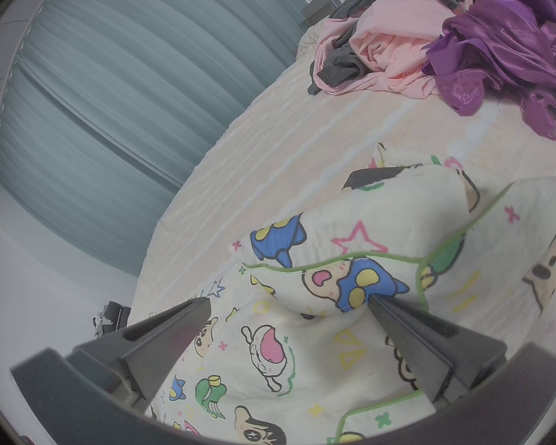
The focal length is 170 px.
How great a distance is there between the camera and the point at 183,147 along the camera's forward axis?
45.06 inches

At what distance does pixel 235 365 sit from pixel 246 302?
0.174 ft

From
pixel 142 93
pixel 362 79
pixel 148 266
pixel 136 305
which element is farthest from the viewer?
pixel 142 93

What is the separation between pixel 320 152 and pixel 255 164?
5.82 inches

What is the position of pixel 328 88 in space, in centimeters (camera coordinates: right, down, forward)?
(8.2, -21.9, 23.2)

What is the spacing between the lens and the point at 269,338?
108mm

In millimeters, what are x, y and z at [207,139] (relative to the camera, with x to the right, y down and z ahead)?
(-523, -604, 1156)

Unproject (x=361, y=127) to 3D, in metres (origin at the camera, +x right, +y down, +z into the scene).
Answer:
(0.090, -0.102, 0.159)

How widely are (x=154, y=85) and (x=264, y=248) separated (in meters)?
1.441

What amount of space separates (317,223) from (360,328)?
6.1 cm

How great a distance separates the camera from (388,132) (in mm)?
131

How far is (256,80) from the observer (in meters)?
0.976

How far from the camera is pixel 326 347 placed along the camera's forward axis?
8.2cm

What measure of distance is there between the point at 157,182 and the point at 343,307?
5.243 feet

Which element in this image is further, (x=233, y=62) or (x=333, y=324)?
(x=233, y=62)

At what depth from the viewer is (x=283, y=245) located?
8.7 centimetres

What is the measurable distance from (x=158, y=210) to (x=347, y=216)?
5.662 ft

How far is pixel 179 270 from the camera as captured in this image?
0.336 meters

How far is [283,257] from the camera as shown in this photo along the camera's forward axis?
0.088 m

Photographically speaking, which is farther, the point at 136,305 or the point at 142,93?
the point at 142,93

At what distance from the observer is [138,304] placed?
555 mm

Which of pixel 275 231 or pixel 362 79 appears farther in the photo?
pixel 362 79

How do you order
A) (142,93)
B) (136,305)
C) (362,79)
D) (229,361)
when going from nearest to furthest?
(229,361), (362,79), (136,305), (142,93)
